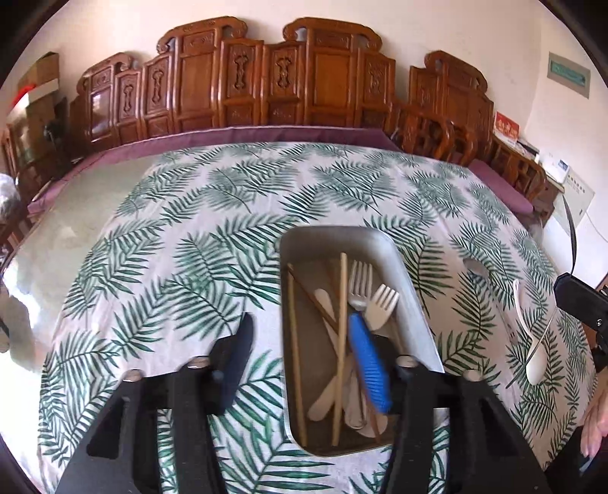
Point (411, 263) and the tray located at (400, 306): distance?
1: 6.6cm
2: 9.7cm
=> 2
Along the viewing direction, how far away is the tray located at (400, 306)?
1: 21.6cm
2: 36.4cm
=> 1
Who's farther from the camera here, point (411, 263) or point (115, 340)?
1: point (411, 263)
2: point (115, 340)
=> 1
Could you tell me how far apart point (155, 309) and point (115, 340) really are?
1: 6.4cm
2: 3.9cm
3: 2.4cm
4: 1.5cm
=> 1
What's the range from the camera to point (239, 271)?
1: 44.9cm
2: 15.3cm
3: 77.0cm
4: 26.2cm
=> 4
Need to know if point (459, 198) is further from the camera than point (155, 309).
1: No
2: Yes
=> 2
